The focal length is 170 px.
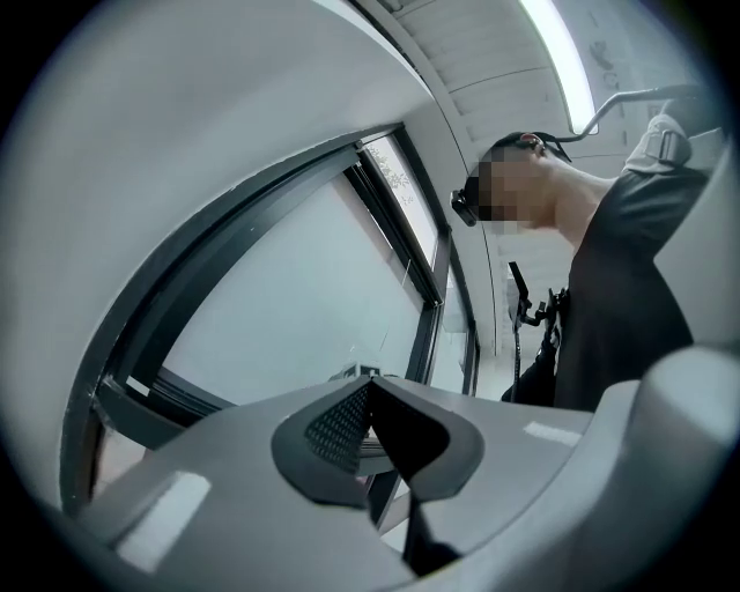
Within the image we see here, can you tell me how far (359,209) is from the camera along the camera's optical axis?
0.611 meters

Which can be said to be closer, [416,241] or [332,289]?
[332,289]

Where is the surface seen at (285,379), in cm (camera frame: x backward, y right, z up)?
(-36.0, -20.1, -19.7)

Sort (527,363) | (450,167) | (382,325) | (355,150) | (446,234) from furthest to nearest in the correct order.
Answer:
(527,363)
(446,234)
(450,167)
(382,325)
(355,150)

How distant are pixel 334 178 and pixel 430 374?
948 mm

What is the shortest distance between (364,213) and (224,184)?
0.505 metres

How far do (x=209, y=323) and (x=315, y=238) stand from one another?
0.324 metres

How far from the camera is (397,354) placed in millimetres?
762

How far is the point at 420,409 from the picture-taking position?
2.68 inches

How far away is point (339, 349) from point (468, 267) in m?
1.845

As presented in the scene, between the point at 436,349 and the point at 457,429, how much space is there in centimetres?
91.7

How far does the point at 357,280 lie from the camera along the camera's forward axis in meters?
0.587

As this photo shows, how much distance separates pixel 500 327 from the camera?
8.227 feet

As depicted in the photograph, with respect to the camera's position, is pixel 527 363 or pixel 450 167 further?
pixel 527 363

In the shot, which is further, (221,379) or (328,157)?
(328,157)

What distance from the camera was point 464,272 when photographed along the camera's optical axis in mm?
1902

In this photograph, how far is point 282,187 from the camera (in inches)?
11.73

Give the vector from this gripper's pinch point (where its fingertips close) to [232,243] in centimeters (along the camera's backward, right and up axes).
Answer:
(-11.6, -22.5, 13.5)

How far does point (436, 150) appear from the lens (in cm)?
105.3

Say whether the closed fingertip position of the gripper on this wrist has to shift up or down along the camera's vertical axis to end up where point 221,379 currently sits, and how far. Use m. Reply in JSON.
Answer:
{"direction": "down", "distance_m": 0.105}

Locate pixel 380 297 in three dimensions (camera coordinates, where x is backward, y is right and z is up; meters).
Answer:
(-0.686, 0.038, -0.008)

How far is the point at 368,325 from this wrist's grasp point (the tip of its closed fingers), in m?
0.509

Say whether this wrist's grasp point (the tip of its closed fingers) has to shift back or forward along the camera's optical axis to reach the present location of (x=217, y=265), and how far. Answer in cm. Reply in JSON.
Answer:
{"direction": "forward", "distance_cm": 9.9}

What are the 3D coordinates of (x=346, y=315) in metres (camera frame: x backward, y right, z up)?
(-0.535, -0.078, -0.061)

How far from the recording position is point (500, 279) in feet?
5.958

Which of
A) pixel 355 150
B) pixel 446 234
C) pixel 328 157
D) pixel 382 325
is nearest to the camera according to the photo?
pixel 328 157

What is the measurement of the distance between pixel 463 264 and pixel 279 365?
1986 mm
